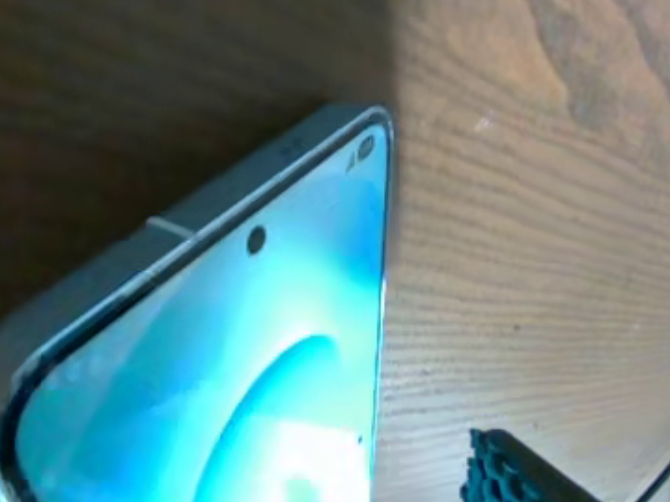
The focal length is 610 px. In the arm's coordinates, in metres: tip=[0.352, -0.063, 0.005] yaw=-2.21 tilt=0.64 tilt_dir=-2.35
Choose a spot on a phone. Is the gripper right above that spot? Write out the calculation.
Phone: at (170, 456)
Going straight down, the gripper lands at: (274, 459)
Gap right in the image ≈ -0.019 m
Gap up in the image ≈ 0.017 m
Image right, in the arm's axes = (cos(yaw), sin(yaw)) = (cos(-2.21), sin(-2.21)) = (-0.597, -0.803)
Image up, in the arm's axes = (-sin(yaw), cos(yaw)) = (0.803, -0.597)
Move = gap right · image right + gap up · image up = -0.019 · (-0.597, -0.803) + 0.017 · (0.803, -0.597) = (0.025, 0.005) m
Goal = tip + move = (0.352, -0.063) + (0.025, 0.005) = (0.377, -0.058) m
Distance to move = √(0.025² + 0.005²) = 0.025 m
Lined up (within 0.02 m)? 0.025 ≥ 0.02, so no
